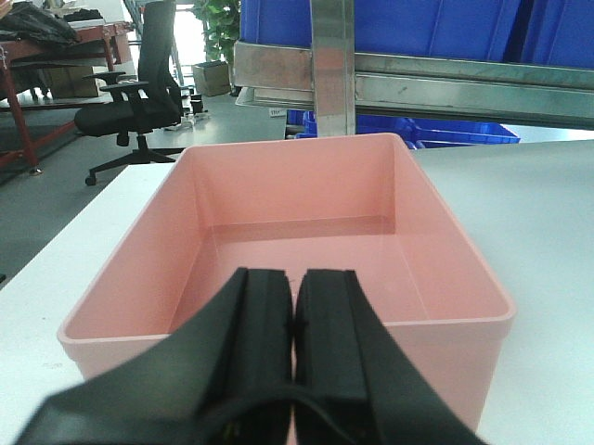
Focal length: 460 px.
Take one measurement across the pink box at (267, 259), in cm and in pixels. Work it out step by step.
True size ≈ 24.0 cm
Opposite edges: (122, 240), (504, 291)
Apparent size = √((504 − 122)² + (291 − 240)²) = 385 px
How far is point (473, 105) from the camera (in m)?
0.74
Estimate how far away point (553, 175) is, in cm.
61.2
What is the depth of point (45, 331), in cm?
39.7
